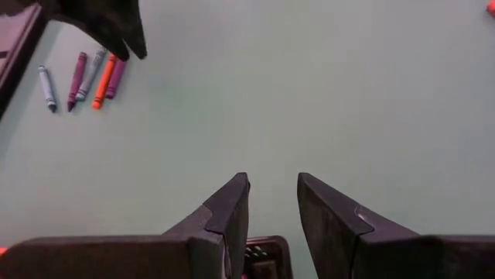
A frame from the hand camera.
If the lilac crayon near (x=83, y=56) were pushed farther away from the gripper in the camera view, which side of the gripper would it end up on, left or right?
Left
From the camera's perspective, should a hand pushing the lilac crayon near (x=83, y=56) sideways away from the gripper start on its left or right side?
Right
